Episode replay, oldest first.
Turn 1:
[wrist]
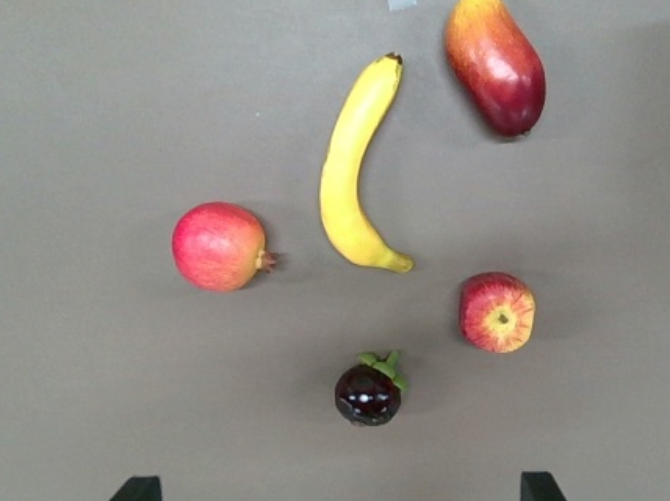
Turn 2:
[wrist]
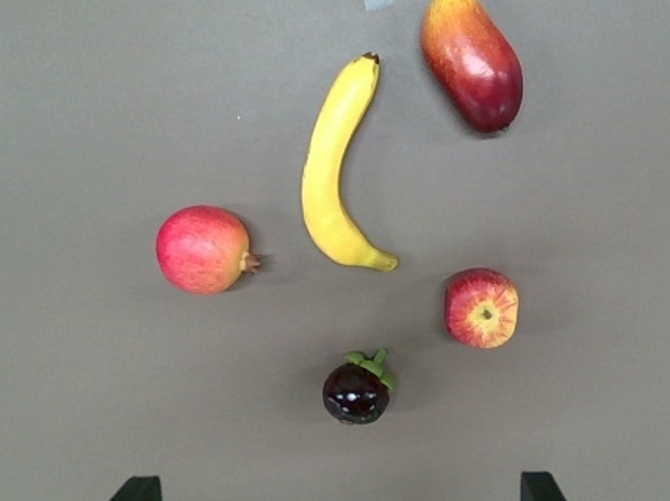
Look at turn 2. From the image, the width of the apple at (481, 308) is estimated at 2.4 in.
